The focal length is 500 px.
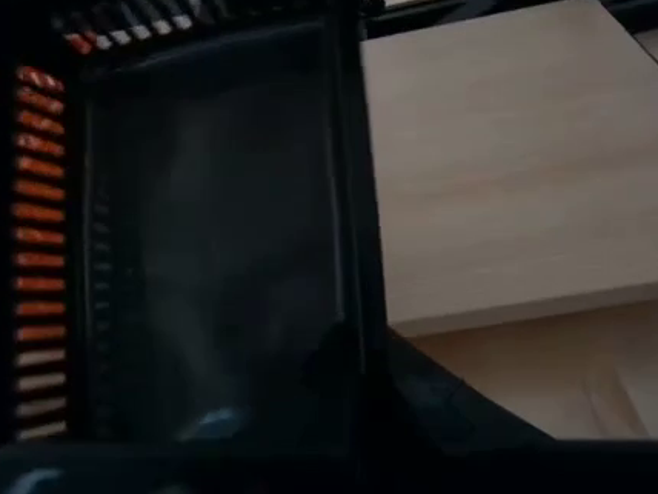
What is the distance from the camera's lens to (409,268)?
0.192 meters

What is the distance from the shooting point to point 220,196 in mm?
161

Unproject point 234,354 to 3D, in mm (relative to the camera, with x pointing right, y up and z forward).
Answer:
(-29, -33, 150)

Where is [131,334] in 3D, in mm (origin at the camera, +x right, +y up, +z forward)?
(-64, -28, 158)

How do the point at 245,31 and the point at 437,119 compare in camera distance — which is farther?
the point at 437,119

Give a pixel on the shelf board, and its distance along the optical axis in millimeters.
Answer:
(535, 150), 220 millimeters

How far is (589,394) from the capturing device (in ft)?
0.639

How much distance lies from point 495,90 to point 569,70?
0.038 meters

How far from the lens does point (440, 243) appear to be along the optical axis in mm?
197

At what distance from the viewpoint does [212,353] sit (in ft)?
0.497

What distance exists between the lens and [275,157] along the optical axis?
0.160 m

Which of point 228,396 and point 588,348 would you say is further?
point 588,348

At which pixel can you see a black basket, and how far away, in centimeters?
(196,240), 15.9 centimeters

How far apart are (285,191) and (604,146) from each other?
0.480 ft

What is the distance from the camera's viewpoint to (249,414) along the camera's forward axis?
0.484 feet

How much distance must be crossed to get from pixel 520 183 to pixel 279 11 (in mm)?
118

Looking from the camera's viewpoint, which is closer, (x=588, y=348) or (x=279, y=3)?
(x=279, y=3)

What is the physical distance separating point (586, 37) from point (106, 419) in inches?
11.25

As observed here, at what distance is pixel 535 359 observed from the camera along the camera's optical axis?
0.681 feet
